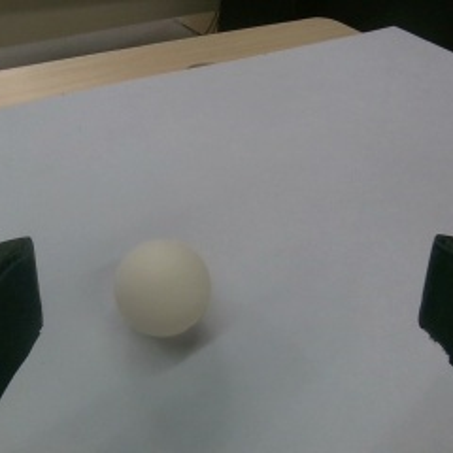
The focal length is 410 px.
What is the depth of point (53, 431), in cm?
14.7
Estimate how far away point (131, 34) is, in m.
1.51
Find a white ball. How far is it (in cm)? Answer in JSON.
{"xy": [163, 285], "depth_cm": 15.6}
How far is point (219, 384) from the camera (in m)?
0.17
